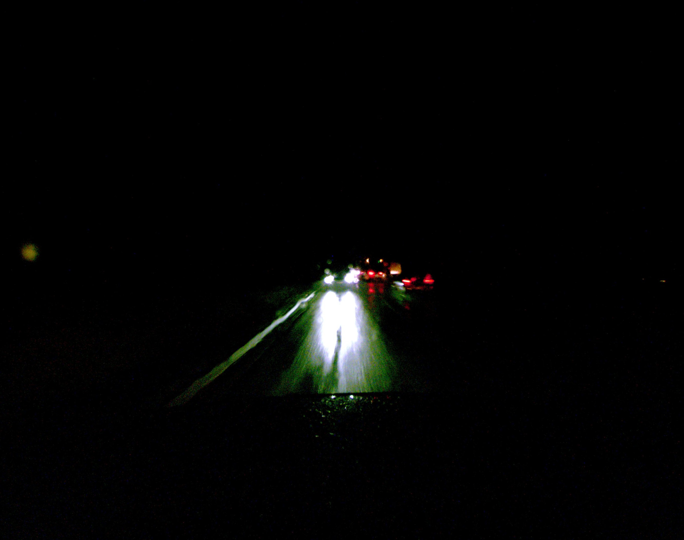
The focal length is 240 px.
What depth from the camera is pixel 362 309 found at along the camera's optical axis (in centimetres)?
991

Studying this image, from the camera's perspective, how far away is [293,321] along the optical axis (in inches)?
308

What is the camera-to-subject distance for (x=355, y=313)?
8.92 meters

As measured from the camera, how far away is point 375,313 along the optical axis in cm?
889

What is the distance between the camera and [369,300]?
12.6 metres

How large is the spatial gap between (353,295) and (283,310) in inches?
257

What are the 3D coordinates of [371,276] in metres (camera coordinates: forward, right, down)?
(27.59, 3.28, 0.45)

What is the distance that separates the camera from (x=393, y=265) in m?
35.9

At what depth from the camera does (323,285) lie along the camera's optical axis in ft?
73.3

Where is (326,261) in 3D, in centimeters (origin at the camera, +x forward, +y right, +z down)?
(6458, -457, -307)

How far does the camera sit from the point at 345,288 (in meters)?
19.9

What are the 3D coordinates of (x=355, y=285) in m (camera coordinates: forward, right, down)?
(24.19, 1.21, 1.30)

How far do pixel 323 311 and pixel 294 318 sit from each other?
151 centimetres

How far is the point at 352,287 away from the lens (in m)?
22.0

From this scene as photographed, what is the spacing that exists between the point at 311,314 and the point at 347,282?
1086cm
